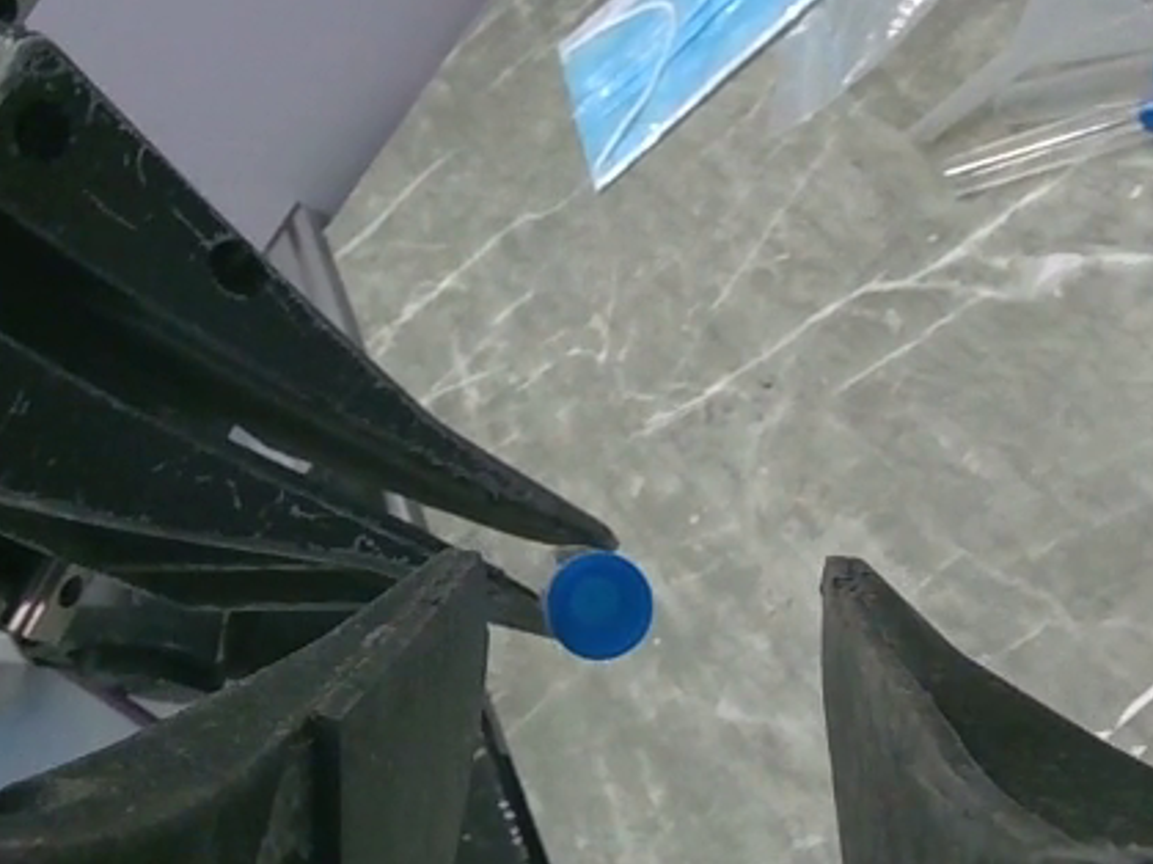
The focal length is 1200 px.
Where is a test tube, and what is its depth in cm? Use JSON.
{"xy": [1107, 130], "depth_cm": 35.1}
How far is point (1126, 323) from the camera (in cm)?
33.1
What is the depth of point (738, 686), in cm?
38.6
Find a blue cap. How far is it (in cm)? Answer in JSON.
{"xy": [598, 598], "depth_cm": 14.4}
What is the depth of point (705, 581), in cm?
40.9
